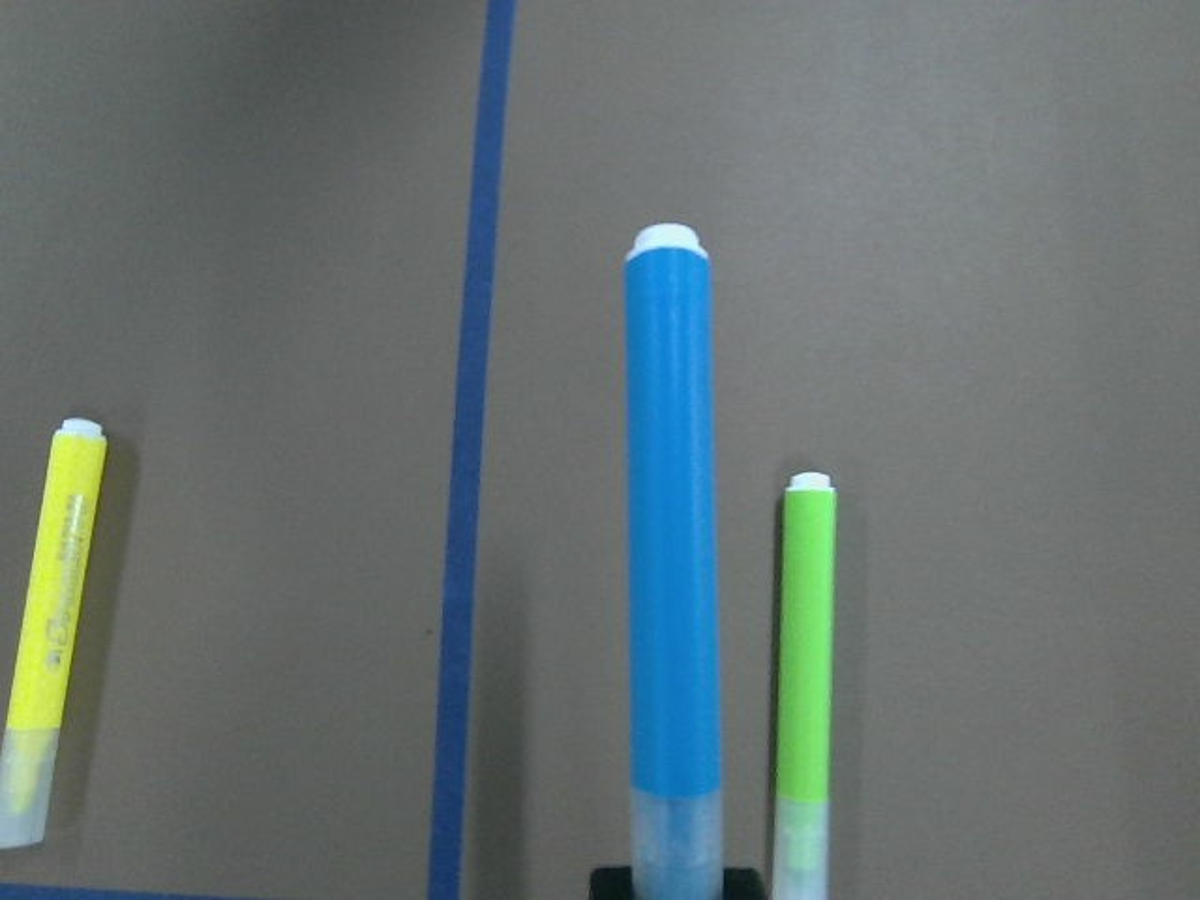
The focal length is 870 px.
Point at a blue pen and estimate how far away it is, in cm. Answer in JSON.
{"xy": [670, 544], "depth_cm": 14.0}
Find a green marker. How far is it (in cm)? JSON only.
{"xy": [805, 640], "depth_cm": 26.2}
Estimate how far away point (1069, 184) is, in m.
0.29
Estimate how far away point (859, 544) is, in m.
0.28
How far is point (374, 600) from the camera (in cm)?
28.2
